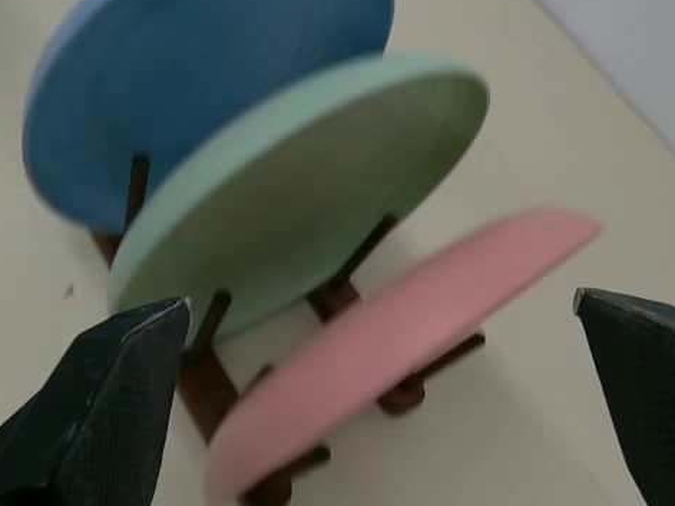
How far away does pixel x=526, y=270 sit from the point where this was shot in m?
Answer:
0.16 m
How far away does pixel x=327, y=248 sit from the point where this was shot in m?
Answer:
0.29 m
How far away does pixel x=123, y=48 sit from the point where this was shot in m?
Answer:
0.20 m
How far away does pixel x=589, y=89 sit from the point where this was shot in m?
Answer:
0.54 m
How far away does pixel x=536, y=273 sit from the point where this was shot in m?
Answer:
0.16 m
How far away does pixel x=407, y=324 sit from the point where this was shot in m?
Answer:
0.15 m
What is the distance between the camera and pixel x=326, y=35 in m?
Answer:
0.26 m
